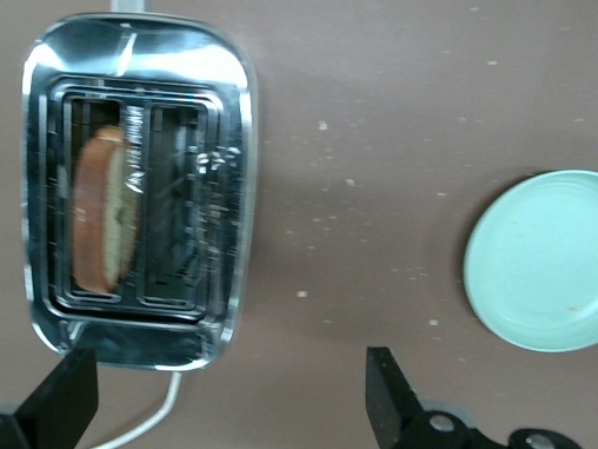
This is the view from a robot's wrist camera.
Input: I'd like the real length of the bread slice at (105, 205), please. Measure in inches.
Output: around 4.2in
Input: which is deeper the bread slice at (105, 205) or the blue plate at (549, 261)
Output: the blue plate
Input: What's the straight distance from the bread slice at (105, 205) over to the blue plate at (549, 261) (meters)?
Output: around 0.458m
